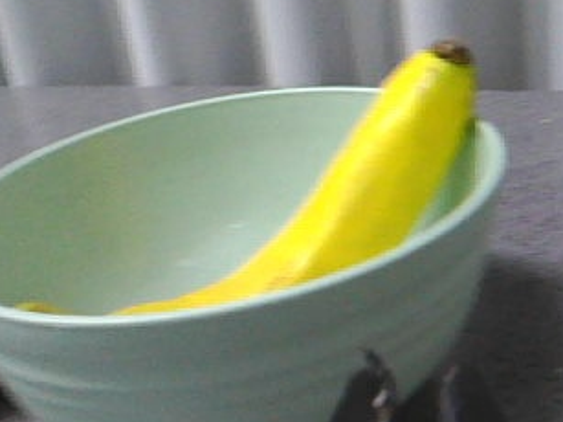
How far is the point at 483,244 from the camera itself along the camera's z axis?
0.950 feet

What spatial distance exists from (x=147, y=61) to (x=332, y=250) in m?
0.529

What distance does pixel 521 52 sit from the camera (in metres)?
0.696

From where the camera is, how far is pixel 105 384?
24.7 cm

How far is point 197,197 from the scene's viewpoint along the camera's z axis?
419 mm

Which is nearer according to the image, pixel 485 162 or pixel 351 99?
pixel 485 162

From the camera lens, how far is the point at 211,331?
238 mm

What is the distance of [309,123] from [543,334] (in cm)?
14.0

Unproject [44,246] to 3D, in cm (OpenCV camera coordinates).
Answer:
(-9.5, 1.4, 38.4)

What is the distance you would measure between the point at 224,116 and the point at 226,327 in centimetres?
19.4

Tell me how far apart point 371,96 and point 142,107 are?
1.396 ft

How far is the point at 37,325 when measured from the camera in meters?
0.250

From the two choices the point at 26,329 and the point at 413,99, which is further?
the point at 413,99

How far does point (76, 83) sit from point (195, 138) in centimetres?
50.5

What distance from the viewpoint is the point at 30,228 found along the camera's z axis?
0.380 meters

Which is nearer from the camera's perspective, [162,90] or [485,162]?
[485,162]

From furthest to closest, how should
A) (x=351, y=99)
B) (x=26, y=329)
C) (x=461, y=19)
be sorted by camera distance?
1. (x=461, y=19)
2. (x=351, y=99)
3. (x=26, y=329)

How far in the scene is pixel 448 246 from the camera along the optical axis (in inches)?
10.28

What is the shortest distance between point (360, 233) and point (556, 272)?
0.126 m

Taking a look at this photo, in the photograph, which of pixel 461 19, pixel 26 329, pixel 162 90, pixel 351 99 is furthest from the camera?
pixel 162 90

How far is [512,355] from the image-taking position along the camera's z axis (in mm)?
361

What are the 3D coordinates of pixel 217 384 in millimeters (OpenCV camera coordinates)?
(-17, 47, 250)

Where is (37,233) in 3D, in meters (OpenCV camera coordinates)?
(-0.097, 0.009, 0.382)
